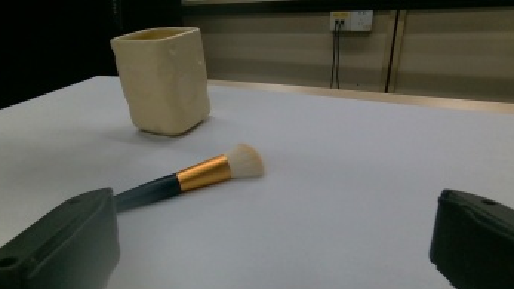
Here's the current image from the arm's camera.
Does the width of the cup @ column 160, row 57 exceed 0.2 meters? No.
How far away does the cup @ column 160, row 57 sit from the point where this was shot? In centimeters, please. Approx. 32.6 centimeters.
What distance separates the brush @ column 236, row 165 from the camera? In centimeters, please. Approx. 28.3 centimeters.
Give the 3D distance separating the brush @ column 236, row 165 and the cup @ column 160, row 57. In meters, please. Approx. 0.142 meters.
